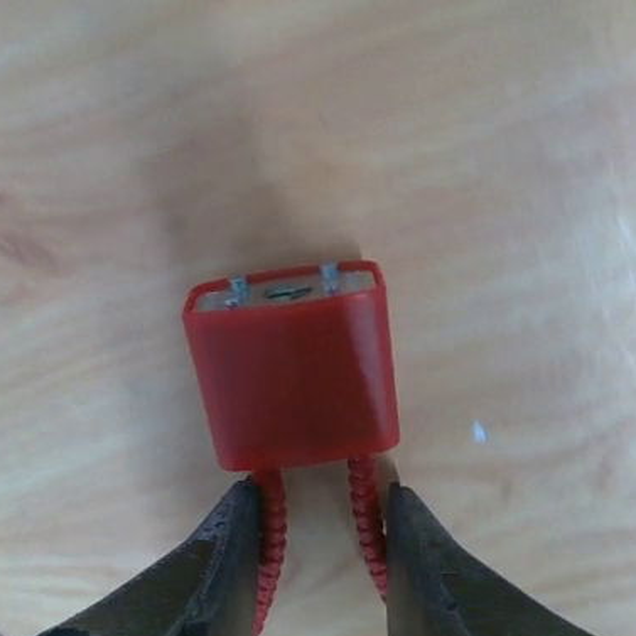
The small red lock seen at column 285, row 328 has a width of 33 mm.
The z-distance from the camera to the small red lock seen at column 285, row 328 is 120 mm.
